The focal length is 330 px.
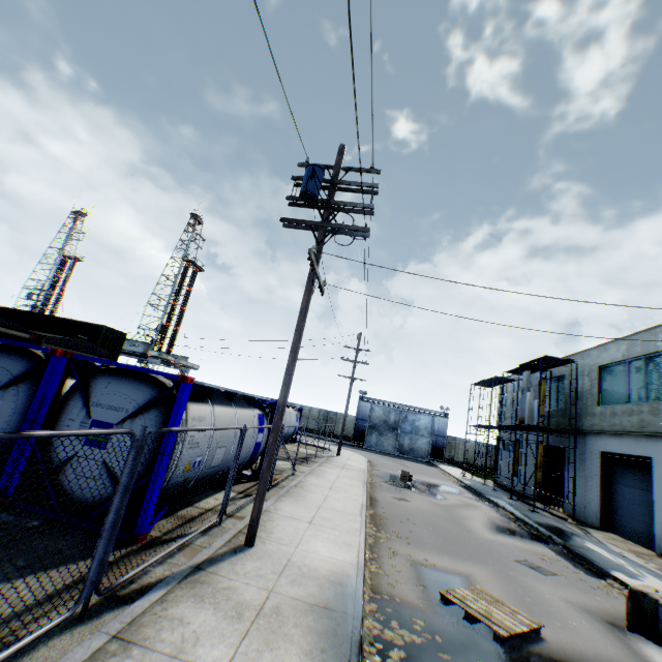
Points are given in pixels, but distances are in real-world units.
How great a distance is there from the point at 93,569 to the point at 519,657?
6.42 meters

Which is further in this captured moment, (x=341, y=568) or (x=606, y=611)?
(x=606, y=611)

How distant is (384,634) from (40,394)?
7.80m

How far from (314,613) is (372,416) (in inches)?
1555

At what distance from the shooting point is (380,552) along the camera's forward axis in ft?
27.5

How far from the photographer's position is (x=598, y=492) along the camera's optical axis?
1789 centimetres

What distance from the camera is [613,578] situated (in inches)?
391

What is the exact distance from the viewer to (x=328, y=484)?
14.2m

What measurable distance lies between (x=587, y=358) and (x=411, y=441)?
25.3m

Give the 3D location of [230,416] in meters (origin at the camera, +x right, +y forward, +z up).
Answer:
(-2.82, 9.24, -2.38)

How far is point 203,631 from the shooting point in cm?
409

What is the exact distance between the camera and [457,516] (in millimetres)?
14266

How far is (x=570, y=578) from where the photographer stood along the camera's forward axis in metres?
9.43

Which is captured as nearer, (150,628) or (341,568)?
(150,628)

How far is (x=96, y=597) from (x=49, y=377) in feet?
15.2

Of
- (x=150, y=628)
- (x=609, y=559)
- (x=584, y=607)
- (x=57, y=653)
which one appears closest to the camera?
(x=57, y=653)

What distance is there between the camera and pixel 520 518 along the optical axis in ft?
52.6

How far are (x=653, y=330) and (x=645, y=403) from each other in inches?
139

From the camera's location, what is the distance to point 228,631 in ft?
13.7

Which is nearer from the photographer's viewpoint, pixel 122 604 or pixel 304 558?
pixel 122 604

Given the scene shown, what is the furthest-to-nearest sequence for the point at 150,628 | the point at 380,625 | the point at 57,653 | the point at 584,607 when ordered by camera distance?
the point at 584,607
the point at 380,625
the point at 150,628
the point at 57,653

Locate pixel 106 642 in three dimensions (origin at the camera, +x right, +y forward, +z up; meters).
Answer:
(-2.46, 3.61, -3.40)

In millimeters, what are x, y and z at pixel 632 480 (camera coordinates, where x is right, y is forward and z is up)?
(14760, 16203, -7317)
